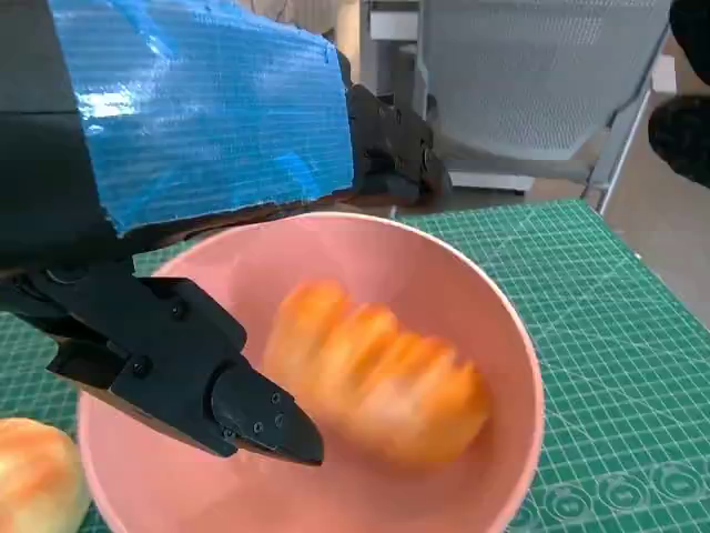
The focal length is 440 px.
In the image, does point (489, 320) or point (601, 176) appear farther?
point (601, 176)

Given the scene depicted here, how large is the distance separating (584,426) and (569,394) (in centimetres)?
2.3

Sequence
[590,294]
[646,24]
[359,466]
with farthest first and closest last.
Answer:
1. [646,24]
2. [590,294]
3. [359,466]

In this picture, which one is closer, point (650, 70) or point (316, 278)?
point (316, 278)

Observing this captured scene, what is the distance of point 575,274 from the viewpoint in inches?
14.60

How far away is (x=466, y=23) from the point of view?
0.85 m

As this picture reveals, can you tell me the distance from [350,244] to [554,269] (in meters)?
0.20

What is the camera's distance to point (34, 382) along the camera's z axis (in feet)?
0.97

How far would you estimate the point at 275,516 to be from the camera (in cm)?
20.0

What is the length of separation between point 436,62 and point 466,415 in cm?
88.4

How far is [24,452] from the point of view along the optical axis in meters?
0.21

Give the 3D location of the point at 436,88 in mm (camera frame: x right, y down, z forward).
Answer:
(184, -403, 964)

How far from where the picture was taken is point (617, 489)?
0.802ft

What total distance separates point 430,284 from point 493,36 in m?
0.80

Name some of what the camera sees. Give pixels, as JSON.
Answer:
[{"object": "golden bread", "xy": [377, 371]}]

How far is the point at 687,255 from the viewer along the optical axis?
135.0cm

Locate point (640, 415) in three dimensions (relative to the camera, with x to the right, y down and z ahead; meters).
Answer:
(0.185, 0.094, 0.278)

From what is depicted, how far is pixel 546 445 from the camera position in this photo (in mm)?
265
